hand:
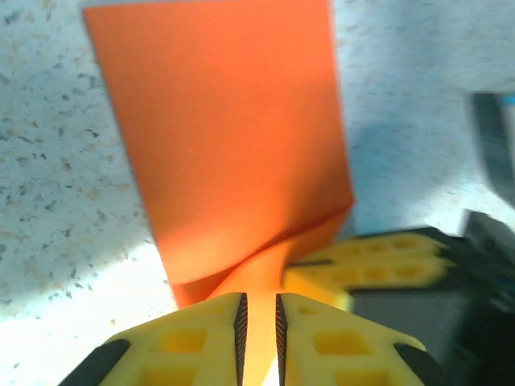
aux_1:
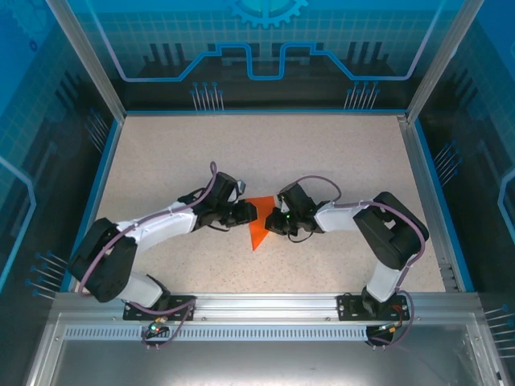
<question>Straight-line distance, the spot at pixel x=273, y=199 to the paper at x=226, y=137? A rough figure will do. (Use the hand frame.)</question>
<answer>about 0.04 m</answer>
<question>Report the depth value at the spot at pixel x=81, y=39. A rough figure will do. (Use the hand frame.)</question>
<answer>about 0.09 m</answer>
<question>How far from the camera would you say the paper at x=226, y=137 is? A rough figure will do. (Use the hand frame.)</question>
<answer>about 0.12 m</answer>
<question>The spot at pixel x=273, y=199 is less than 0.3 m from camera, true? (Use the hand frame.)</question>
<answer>yes</answer>
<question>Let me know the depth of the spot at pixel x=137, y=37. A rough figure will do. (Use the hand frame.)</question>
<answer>about 0.10 m</answer>
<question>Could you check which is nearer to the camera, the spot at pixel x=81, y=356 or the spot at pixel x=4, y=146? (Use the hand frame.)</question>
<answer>the spot at pixel x=4, y=146</answer>
